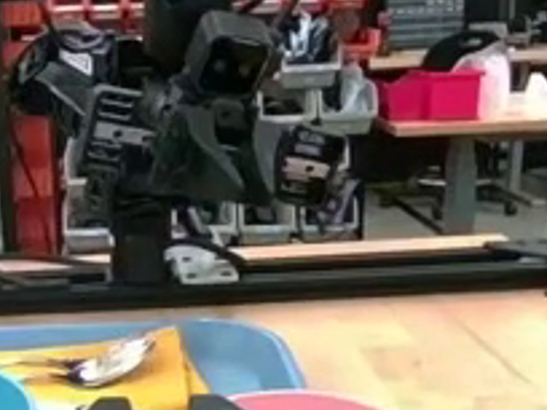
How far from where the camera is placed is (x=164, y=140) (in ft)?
1.88

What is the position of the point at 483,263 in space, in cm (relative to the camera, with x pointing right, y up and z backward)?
(17.8, -5.4, -82.2)

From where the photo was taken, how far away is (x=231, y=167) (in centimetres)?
54.7

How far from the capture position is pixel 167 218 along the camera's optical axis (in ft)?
2.45

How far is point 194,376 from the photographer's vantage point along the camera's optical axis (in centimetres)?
58.0

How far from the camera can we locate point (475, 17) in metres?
4.81

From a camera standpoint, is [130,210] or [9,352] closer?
[9,352]

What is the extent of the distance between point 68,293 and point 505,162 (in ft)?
13.34

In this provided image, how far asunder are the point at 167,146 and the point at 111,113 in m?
0.04

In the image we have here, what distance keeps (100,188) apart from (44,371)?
190 millimetres

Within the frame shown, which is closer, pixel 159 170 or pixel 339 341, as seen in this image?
pixel 159 170

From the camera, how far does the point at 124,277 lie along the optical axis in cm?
75.3

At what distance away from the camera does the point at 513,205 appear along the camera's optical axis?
4494mm

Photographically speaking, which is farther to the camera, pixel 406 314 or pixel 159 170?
pixel 406 314

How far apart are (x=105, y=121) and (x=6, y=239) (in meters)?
2.26

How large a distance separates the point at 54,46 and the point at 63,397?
430 mm

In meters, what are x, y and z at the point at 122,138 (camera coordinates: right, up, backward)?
(-0.103, 0.046, -0.583)

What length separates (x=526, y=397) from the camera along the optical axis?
0.59 metres

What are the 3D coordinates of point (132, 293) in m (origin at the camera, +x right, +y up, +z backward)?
(-0.123, -0.076, -0.743)

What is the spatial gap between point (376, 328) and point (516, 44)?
4096mm

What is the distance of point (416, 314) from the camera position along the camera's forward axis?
737 mm
